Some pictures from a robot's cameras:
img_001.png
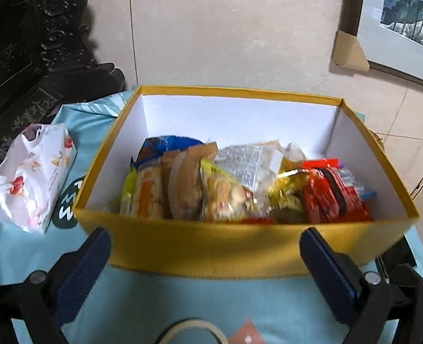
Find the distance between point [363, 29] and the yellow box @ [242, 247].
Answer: 54.5 cm
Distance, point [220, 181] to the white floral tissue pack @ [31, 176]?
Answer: 27.0 cm
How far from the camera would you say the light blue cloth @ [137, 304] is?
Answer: 21.8 cm
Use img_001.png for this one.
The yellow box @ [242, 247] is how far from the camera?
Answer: 18.0 cm
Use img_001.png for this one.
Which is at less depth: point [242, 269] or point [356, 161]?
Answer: point [242, 269]
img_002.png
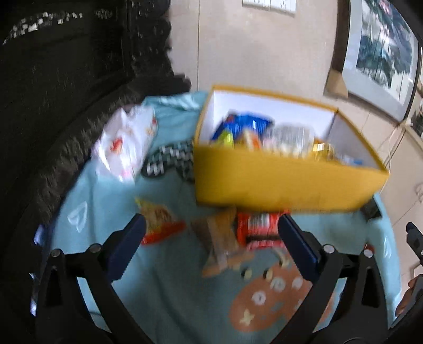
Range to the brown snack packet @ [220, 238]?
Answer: 17.4 cm
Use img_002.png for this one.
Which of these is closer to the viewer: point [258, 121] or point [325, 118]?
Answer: point [258, 121]
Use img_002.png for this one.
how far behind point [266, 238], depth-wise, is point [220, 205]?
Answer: 4.3 cm
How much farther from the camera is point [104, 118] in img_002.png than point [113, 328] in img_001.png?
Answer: 11.2 cm
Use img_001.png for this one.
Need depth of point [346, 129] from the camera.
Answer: 31.7 cm
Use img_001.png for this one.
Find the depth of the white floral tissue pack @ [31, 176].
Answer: 25.9 cm
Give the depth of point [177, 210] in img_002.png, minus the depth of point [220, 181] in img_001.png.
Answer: 4.9 cm
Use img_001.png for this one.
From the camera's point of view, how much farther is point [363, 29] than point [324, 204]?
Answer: 14.9 cm
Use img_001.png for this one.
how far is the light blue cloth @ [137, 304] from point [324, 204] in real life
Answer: 23.0 cm
